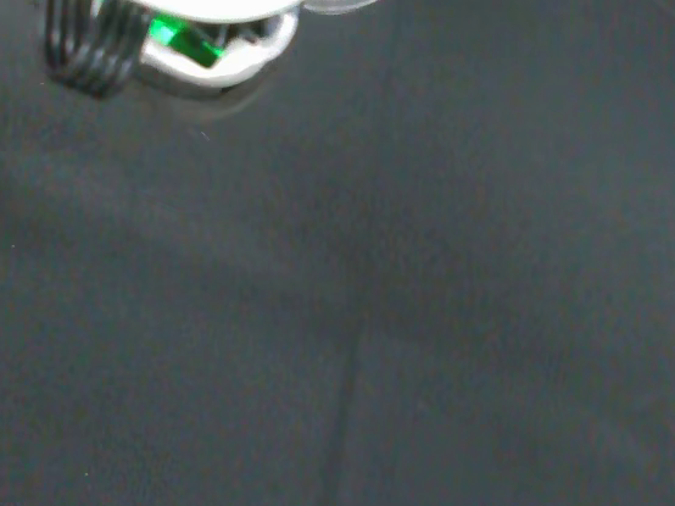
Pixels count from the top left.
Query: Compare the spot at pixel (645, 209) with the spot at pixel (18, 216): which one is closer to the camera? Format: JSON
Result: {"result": "spot at pixel (18, 216)"}
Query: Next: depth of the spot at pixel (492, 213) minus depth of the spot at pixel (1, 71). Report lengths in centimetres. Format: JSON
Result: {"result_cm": 13.8}
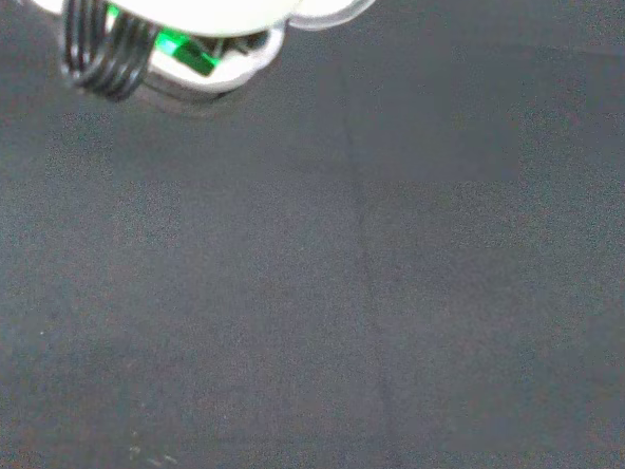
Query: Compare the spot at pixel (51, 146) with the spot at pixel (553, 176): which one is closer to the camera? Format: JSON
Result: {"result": "spot at pixel (51, 146)"}
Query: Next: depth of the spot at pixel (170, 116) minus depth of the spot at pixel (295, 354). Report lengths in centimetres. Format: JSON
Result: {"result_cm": 10.5}
